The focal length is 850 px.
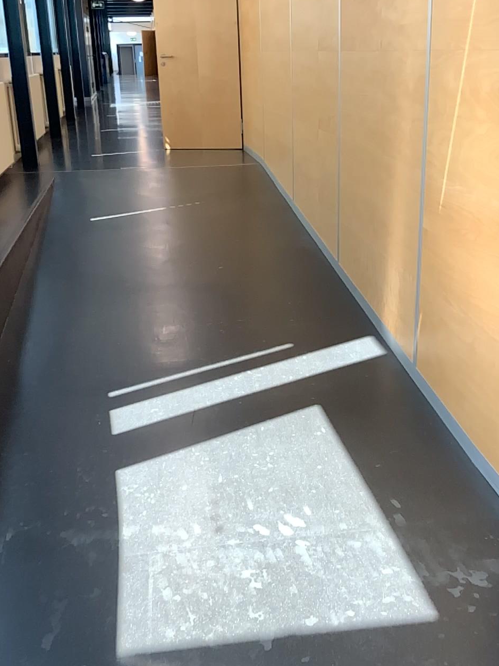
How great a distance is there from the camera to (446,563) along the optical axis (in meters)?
2.72

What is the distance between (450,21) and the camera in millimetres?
3278

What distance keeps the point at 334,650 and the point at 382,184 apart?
261cm

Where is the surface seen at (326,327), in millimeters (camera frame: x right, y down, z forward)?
(425, -27, 4674)

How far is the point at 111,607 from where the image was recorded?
8.43 feet

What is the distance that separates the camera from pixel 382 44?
422 centimetres

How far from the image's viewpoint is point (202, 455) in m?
3.46

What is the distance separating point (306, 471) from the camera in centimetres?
332

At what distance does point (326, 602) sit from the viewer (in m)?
2.54

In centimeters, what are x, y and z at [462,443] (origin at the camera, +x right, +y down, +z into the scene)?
(87, 45, 345)

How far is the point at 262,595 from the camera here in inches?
102

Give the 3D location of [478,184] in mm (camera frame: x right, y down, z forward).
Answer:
(845, -549, 3139)

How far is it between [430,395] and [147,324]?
1.69 meters

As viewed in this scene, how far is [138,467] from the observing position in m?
3.38

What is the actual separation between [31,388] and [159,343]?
0.74 meters
